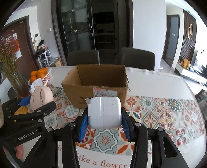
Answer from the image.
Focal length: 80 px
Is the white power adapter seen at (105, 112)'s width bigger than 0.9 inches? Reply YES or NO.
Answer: YES
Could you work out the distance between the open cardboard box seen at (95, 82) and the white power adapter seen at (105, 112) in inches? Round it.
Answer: The distance of the open cardboard box seen at (95, 82) from the white power adapter seen at (105, 112) is about 13 inches.
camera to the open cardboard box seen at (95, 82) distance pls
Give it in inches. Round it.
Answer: The open cardboard box seen at (95, 82) has a depth from the camera of 17 inches.
